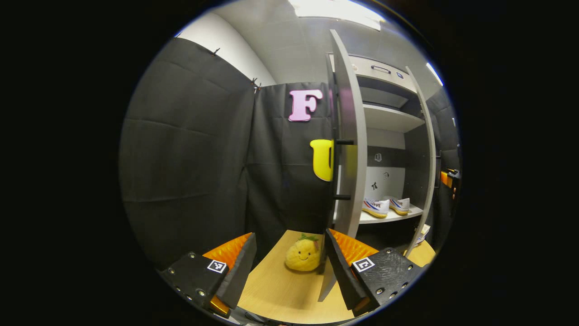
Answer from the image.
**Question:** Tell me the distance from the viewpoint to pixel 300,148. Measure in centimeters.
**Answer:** About 118.0 cm.

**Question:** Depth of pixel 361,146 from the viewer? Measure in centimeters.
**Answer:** It's about 20.2 cm away.

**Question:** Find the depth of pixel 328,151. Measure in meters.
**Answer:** Approximately 1.066 m.

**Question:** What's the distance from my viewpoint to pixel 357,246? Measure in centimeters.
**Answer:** Looks like 9.5 cm.

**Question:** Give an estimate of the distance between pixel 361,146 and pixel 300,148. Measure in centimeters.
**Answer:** Around 98.6 cm.

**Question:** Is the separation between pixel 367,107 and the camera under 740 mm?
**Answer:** Yes.

